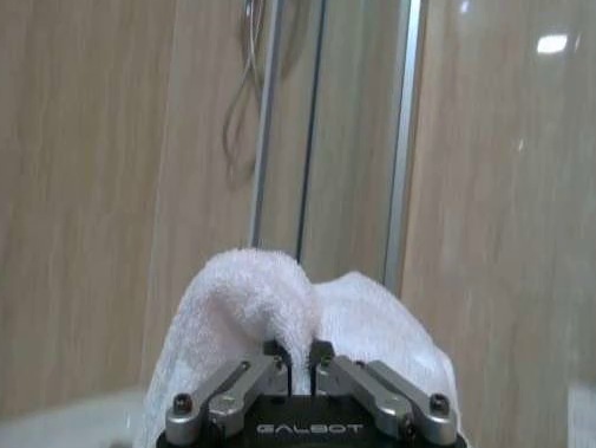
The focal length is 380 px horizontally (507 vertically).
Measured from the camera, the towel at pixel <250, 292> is 21 centimeters away.
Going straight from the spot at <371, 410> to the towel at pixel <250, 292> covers 9 centimeters.
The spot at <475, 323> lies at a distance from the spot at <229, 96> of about 72 centimeters.
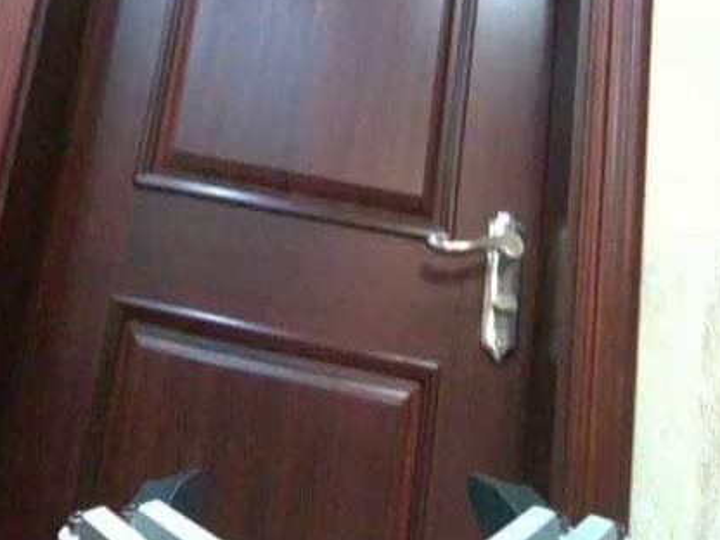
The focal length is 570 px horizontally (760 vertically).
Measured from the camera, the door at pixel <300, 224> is 76 centimeters away.
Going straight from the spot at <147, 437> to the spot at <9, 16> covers 44 centimeters.
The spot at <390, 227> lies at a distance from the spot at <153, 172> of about 34 centimeters.
